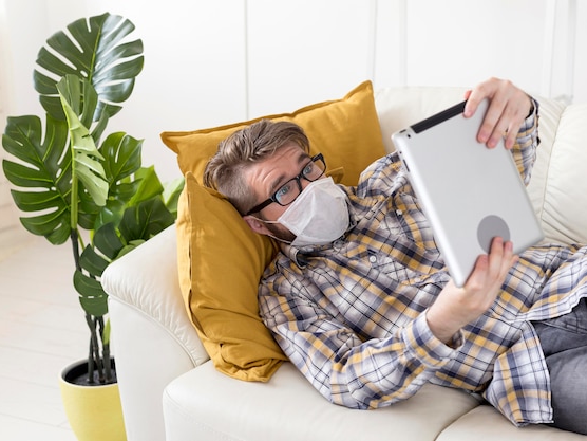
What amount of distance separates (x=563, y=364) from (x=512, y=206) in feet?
1.11

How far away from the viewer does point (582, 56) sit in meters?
2.87

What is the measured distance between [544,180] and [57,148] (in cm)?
114

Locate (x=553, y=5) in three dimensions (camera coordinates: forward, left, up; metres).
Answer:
(2.57, -0.75, 0.62)

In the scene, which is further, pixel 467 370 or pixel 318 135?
pixel 318 135

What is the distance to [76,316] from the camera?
304 cm

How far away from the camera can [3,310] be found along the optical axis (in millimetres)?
3098

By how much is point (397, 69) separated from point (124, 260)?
1.68 meters

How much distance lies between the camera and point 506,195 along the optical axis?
4.51ft

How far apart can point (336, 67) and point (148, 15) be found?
862 millimetres

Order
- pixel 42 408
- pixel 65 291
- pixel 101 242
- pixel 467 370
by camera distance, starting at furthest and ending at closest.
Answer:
pixel 65 291, pixel 42 408, pixel 101 242, pixel 467 370

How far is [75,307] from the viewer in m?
3.11

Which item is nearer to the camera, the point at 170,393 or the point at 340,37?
the point at 170,393

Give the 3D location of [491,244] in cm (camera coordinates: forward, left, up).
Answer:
(131, -29, -4)

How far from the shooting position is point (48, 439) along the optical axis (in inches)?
91.4

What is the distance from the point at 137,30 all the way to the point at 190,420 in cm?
239

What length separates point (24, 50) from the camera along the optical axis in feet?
12.2

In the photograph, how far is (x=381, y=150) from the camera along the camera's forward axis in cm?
212

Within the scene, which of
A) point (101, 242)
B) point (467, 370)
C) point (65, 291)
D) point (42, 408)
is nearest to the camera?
point (467, 370)

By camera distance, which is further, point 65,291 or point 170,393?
point 65,291

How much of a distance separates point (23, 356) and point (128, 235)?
875mm

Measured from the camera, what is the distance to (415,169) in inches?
50.7

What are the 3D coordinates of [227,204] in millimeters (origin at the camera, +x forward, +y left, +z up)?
(1835, 135, 32)
